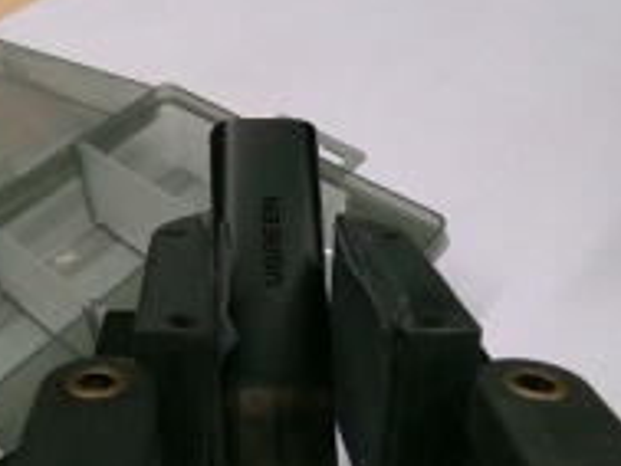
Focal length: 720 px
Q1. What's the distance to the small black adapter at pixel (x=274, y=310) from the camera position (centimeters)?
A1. 9.7 cm

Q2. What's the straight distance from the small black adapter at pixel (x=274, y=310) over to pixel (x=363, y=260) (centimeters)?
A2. 1.4 cm

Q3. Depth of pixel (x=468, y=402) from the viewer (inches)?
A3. 3.1 in

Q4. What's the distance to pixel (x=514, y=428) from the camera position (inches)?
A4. 2.6 in

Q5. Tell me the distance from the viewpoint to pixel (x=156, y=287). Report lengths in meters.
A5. 0.083 m

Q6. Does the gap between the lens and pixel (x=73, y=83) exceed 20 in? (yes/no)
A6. No

